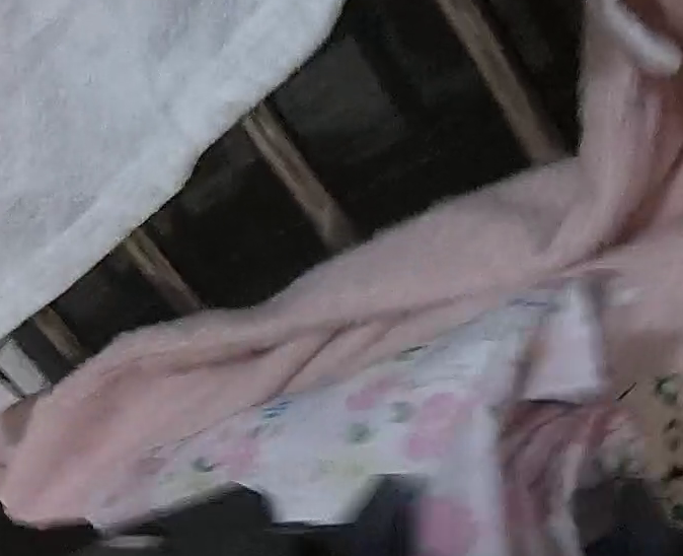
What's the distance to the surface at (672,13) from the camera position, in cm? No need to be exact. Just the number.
23
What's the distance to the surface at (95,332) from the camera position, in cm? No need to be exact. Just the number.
52
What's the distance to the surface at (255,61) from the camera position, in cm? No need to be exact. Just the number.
28
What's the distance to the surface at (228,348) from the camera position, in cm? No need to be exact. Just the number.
42
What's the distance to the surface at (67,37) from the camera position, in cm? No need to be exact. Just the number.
35
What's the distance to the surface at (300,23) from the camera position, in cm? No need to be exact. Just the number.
26
